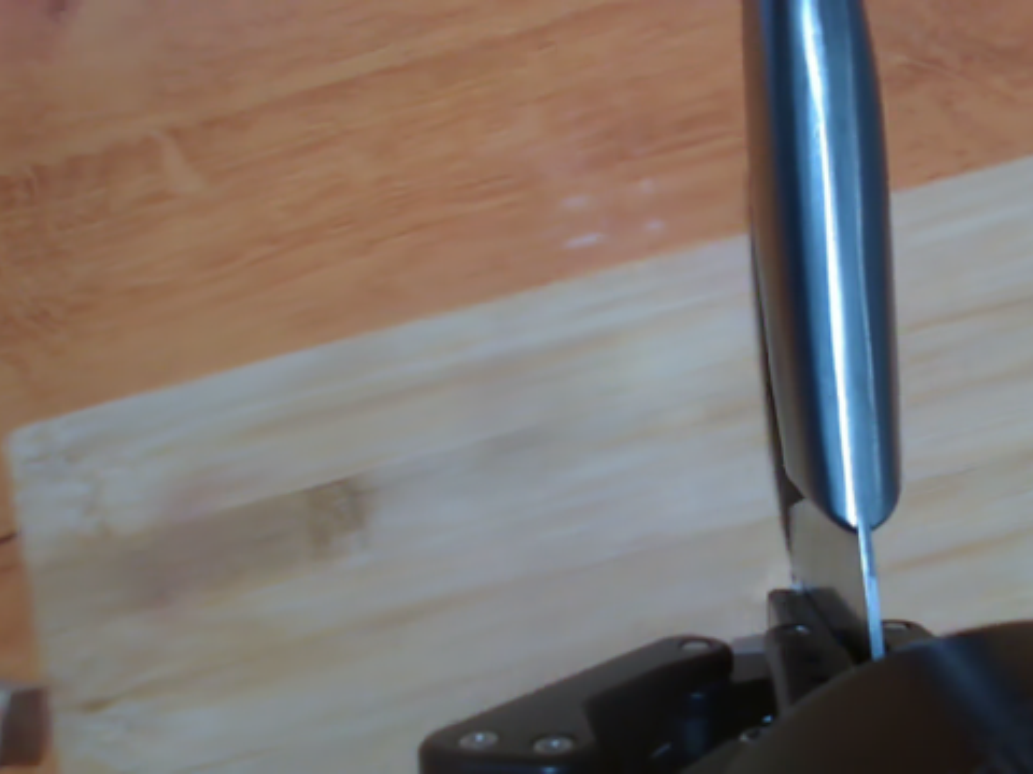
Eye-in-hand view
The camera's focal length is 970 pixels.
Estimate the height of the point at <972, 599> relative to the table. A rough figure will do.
2 centimeters.
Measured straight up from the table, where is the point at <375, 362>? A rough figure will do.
2 centimeters.
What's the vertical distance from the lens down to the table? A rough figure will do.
26 centimeters.
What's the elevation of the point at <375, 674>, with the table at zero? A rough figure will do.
2 centimeters.
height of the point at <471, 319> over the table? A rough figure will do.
2 centimeters.
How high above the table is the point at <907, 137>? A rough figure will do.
0 centimeters.
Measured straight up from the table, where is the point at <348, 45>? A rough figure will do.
0 centimeters.
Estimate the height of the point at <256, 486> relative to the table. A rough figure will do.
2 centimeters.
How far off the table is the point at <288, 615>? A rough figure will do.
2 centimeters.
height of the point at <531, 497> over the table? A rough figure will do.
2 centimeters.
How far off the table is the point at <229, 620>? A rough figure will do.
2 centimeters.
